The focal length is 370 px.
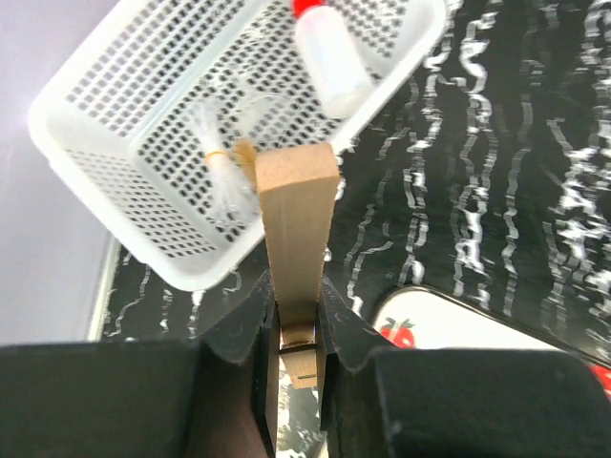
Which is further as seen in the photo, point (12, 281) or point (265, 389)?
point (12, 281)

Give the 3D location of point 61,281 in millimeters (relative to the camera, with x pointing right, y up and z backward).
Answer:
(-278, -55, -417)

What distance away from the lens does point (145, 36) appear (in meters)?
0.390

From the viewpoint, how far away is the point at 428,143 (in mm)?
407

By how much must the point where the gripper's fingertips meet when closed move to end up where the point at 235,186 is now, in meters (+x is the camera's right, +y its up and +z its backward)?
(-0.067, 0.064, -0.211)

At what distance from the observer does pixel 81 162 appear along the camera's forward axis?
363 mm

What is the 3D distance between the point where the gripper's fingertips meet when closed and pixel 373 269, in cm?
26.0

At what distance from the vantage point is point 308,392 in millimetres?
390

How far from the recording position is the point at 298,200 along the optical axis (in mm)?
71

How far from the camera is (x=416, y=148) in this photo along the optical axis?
1.340 feet

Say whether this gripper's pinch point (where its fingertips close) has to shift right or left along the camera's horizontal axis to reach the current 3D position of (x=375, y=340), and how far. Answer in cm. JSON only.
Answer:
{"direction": "right", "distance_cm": 1.7}

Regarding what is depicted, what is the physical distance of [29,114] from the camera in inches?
13.87

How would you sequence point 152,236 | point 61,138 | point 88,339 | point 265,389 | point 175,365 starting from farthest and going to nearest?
point 88,339
point 61,138
point 152,236
point 265,389
point 175,365

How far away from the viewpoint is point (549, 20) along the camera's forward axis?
1.331 feet

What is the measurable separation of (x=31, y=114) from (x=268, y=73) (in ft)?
0.811

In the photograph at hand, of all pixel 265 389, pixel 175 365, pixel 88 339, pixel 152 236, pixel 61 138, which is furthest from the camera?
pixel 88 339

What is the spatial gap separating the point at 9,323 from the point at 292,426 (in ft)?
0.996

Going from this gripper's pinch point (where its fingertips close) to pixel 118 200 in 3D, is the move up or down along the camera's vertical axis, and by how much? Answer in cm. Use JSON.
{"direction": "up", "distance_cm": 5.0}

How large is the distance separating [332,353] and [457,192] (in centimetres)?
35.9

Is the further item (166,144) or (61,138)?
(166,144)

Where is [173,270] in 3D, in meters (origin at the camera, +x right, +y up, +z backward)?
(-0.115, -0.033, -0.321)

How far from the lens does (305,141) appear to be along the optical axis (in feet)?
1.381

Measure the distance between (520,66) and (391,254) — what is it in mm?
251

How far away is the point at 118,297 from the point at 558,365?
0.476 m

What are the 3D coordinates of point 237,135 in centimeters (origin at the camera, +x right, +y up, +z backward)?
(-8.2, 11.4, -44.0)

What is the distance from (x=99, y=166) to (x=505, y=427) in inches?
16.98

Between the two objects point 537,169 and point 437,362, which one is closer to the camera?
point 437,362
